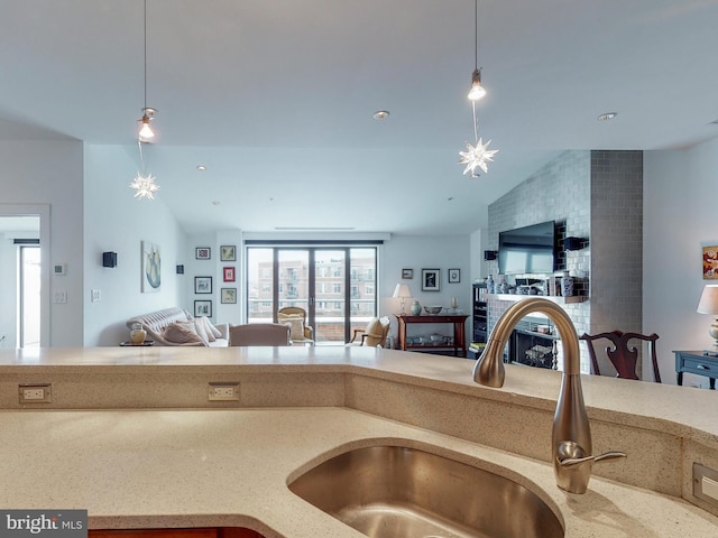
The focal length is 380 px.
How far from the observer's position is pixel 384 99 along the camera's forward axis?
8.58 ft

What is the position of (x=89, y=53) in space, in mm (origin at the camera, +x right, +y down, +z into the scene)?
(-1526, -1222, 2139)

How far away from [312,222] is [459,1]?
16.9ft

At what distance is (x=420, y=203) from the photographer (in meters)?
6.05

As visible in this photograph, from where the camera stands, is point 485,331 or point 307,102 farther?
point 485,331

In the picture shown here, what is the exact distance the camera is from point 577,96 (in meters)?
2.58

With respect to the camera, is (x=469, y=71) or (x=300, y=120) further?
(x=300, y=120)

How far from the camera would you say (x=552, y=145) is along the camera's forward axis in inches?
137

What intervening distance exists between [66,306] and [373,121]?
3146mm

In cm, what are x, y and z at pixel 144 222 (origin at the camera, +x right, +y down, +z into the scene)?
(-286, -62, 503)

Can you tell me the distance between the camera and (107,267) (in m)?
3.82

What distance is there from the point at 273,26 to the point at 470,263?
6.36 metres

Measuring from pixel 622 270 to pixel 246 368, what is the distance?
4.21 metres

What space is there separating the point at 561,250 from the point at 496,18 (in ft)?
10.8

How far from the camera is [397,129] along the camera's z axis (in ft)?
10.2

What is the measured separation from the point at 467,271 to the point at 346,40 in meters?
6.13

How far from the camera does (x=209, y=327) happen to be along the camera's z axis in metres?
5.68

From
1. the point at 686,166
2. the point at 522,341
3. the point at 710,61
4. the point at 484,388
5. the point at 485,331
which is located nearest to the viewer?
the point at 484,388

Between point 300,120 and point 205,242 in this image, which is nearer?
point 300,120

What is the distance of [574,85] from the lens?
8.02 feet

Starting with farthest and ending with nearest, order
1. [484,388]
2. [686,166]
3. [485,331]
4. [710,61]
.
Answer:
[485,331] → [686,166] → [710,61] → [484,388]

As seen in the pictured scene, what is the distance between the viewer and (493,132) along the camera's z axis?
3180 mm

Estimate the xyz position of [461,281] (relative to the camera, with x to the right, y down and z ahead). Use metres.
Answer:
(2.06, 0.26, 7.58)
